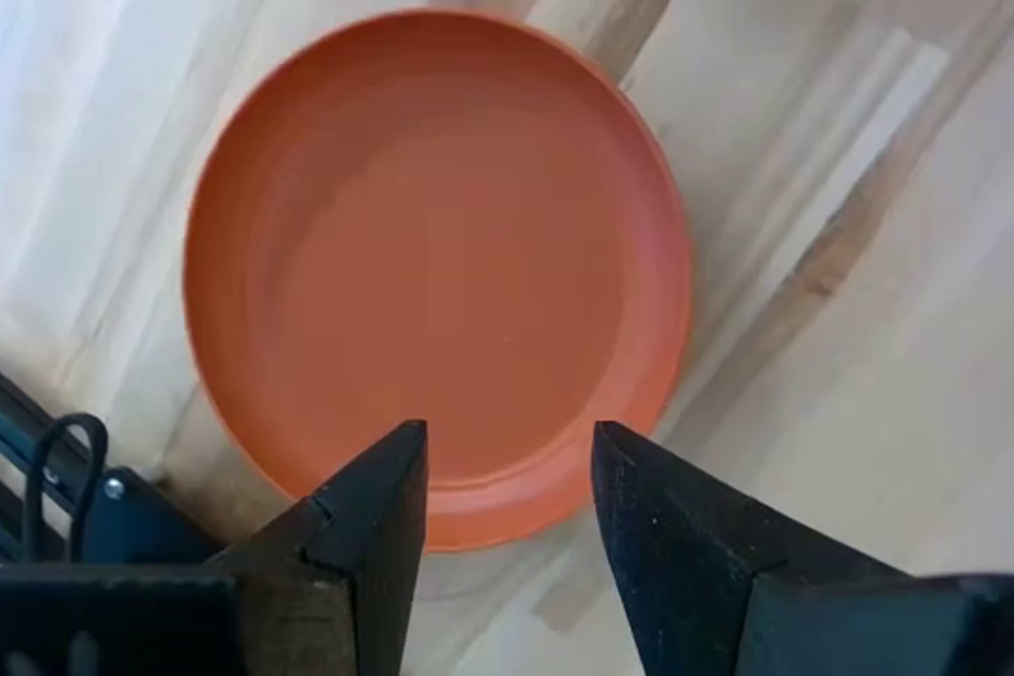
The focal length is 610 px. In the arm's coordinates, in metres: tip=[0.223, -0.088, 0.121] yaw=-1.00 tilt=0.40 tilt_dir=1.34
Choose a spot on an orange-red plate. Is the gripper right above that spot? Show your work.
Orange-red plate: pixel (440, 271)
Spot straight below the gripper: (586, 372)
Offset right in the picture ≈ -0.059 m
Offset up in the picture ≈ 0.040 m
Picture right, in the arm's axes = (cos(yaw), sin(yaw)) = (cos(-1.00), sin(-1.00)) = (0.540, -0.841)
Picture up, in the arm's axes = (-sin(yaw), cos(yaw)) = (0.841, 0.540)
Move = offset right × picture right + offset up × picture up = -0.059 × (0.540, -0.841) + 0.040 × (0.841, 0.540) = (0.002, 0.071) m
Target = tip + move = (0.223, -0.088) + (0.002, 0.071) = (0.225, -0.017) m
Distance to move = √(0.002² + 0.071²) = 0.071 m
Lined up (within 0.02 m)? 0.071 ≥ 0.02, so no
